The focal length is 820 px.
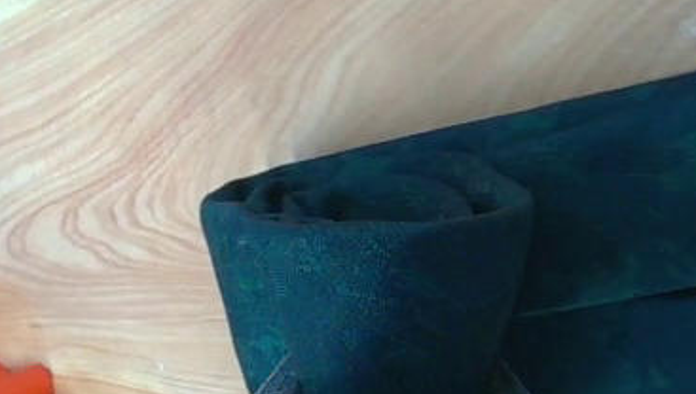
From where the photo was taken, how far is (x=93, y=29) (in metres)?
0.233

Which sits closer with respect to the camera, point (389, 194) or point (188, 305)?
point (389, 194)

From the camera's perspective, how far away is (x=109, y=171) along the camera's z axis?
24.8 cm

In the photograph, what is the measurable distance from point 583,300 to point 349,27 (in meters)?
0.075

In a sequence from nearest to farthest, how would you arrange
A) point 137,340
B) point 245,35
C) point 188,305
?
point 245,35 → point 188,305 → point 137,340

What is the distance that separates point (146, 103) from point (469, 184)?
0.117 m

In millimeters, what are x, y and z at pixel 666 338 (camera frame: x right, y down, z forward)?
(56, 25, 138)

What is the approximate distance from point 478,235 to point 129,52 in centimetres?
14.9

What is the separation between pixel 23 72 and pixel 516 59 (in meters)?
0.172

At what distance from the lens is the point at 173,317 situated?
0.814ft

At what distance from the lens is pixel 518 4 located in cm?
14.9

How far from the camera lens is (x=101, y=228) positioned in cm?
26.1

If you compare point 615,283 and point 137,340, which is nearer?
point 615,283

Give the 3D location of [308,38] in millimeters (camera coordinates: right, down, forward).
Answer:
(-8, -34, 183)

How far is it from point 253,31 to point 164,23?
3.2 centimetres

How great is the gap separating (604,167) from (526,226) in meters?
0.030

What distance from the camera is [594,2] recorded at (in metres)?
0.139

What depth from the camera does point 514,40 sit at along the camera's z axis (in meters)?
0.151

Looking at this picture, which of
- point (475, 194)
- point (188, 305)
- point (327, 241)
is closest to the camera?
point (327, 241)

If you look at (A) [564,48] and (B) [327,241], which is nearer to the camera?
(B) [327,241]

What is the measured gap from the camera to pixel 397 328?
0.343 feet

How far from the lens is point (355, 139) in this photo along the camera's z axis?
0.597ft

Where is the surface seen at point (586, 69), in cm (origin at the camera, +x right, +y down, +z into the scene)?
(4.2, -2.2, 14.3)
